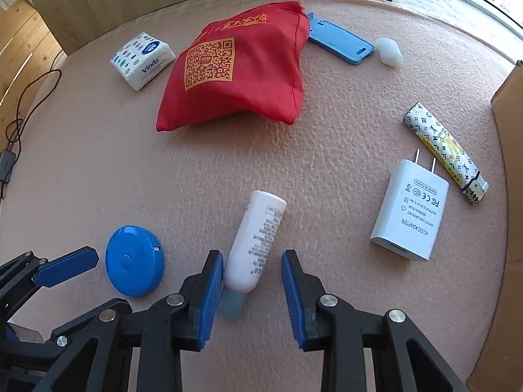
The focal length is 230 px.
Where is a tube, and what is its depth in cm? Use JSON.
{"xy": [247, 259], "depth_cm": 11.3}
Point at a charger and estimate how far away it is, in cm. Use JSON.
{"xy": [409, 216], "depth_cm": 9.6}
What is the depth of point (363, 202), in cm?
12.5
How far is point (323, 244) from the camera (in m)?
0.124
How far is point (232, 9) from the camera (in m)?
0.209
